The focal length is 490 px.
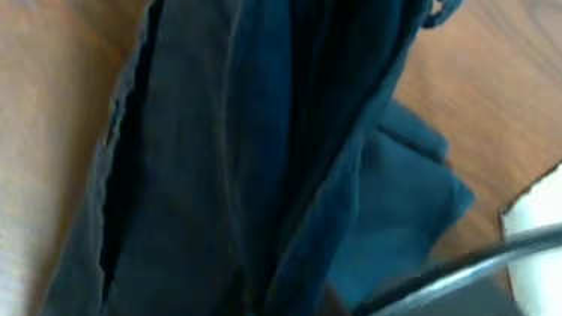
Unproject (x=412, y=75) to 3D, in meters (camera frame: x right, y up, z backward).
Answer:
(0.112, 0.070, -0.412)

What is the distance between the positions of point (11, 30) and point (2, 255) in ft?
0.402

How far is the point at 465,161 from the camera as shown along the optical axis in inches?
17.92

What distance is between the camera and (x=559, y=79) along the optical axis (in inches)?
20.54

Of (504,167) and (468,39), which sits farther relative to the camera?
(504,167)

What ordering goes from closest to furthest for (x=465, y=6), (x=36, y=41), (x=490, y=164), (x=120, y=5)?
(x=36, y=41) → (x=120, y=5) → (x=465, y=6) → (x=490, y=164)

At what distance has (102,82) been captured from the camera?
28.7 cm

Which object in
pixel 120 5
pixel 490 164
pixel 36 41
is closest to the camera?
pixel 36 41

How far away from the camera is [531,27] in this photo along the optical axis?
48.9 centimetres

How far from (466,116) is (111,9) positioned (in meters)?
0.323

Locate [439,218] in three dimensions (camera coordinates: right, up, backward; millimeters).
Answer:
(135, -51, -421)

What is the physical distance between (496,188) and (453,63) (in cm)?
13.5

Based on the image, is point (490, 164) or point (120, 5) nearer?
point (120, 5)

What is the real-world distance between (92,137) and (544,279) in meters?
0.455

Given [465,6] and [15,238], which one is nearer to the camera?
[15,238]

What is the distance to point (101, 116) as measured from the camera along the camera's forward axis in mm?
289

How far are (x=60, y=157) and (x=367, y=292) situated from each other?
23.1cm

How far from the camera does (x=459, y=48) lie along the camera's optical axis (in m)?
0.438

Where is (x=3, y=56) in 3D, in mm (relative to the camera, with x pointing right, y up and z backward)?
(-151, 55, -260)

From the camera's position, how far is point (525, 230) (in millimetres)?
506

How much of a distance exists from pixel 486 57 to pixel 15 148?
0.402 metres

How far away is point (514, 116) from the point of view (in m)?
0.486

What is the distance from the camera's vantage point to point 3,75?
0.857 ft
